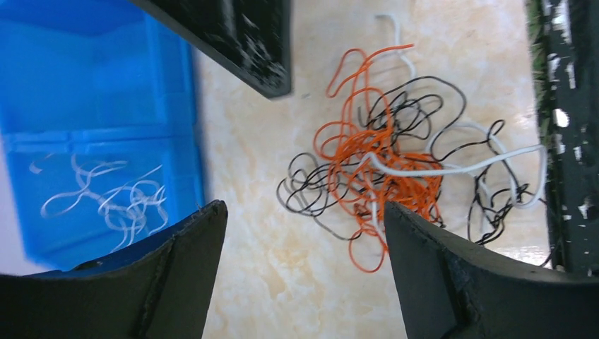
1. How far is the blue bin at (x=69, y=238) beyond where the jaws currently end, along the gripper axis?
About 11.3 centimeters, forward only.
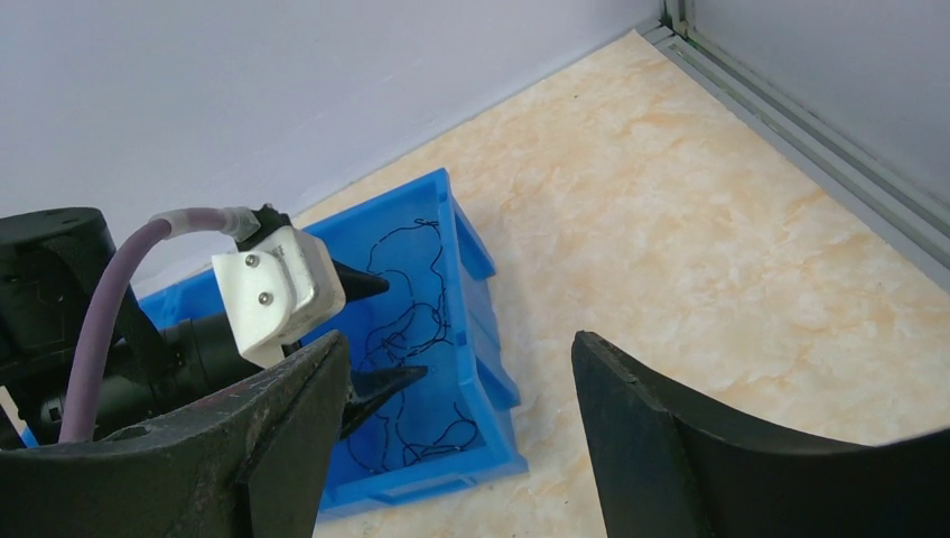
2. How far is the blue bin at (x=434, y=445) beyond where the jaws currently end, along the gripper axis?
About 6.8 centimeters, forward only.
